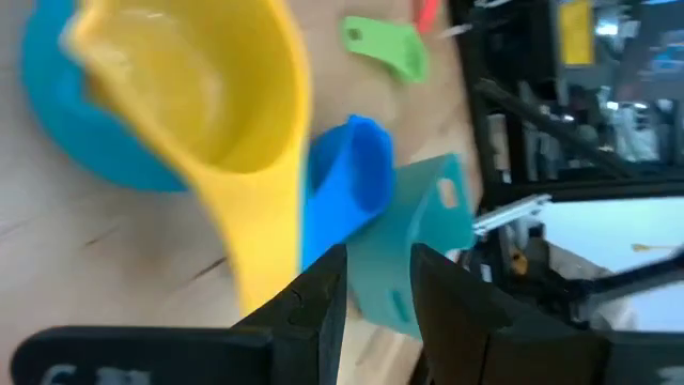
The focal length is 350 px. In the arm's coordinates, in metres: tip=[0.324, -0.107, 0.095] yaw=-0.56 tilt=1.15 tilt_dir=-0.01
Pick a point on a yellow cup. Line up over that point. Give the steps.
Yellow cup: pixel (203, 96)
Where the gripper would land: (285, 255)
Error right in the image ≈ -0.009 m
Error up in the image ≈ 0.065 m
Image right, in the arm's axes = (cos(yaw), sin(yaw)) = (cos(-0.56), sin(-0.56)) = (0.847, -0.531)
Image up, in the arm's axes = (-sin(yaw), cos(yaw)) = (0.531, 0.847)
Move = error right × image right + error up × image up = -0.009 × (0.847, -0.531) + 0.065 × (0.531, 0.847) = (0.027, 0.060) m
Goal = tip + move = (0.324, -0.107) + (0.027, 0.060) = (0.351, -0.047) m
Length of the move = √(0.027² + 0.060²) = 0.066 m
Lined up before moving (within 0.02 m)? 0.066 ≥ 0.02, so no
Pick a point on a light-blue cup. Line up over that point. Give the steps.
Light-blue cup: pixel (64, 139)
Where the gripper would land: (285, 255)
Error right in the image ≈ -0.051 m
Error up in the image ≈ 0.038 m
Image right, in the arm's axes = (cos(yaw), sin(yaw)) = (cos(-0.56), sin(-0.56)) = (0.847, -0.531)
Image up, in the arm's axes = (-sin(yaw), cos(yaw)) = (0.531, 0.847)
Move = error right × image right + error up × image up = -0.051 × (0.847, -0.531) + 0.038 × (0.531, 0.847) = (-0.023, 0.059) m
Goal = tip + move = (0.324, -0.107) + (-0.023, 0.059) = (0.301, -0.048) m
Length of the move = √((-0.023)² + 0.059²) = 0.063 m
Lined up before moving (within 0.02 m)? 0.063 ≥ 0.02, so no
